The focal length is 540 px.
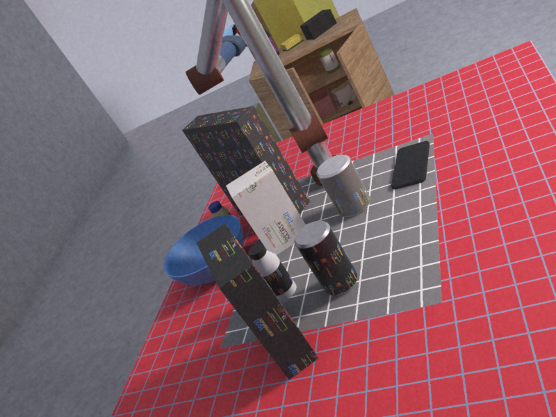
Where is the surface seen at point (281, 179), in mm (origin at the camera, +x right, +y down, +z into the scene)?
(7, -62, 1176)

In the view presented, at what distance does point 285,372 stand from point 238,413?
98 millimetres

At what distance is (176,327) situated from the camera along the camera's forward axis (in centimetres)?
110.7

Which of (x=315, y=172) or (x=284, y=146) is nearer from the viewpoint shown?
(x=315, y=172)

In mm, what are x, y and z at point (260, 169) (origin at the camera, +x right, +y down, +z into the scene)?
(-36, -77, 1091)

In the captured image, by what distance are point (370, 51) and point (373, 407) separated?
1820 millimetres

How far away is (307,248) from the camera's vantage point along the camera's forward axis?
0.884m

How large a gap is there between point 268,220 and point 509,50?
2.495 feet

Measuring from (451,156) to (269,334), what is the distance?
55.8cm

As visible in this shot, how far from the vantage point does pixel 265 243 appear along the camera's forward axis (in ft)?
3.661

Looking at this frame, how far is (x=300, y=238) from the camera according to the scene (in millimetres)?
907

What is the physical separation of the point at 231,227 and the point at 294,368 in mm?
468

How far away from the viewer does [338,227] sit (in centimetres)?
110.2

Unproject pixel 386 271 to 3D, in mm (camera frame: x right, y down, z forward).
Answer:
(184, 107, 928)

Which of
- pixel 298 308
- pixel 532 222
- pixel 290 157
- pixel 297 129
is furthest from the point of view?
pixel 290 157

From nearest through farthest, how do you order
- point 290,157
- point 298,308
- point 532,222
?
point 532,222 < point 298,308 < point 290,157

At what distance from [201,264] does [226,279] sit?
0.505 metres

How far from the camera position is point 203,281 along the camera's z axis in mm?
1131

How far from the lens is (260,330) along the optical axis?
792mm

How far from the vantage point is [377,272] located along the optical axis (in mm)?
938

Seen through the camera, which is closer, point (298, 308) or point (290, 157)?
point (298, 308)

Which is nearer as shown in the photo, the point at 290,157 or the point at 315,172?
the point at 315,172

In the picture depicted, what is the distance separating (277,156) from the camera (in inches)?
45.98
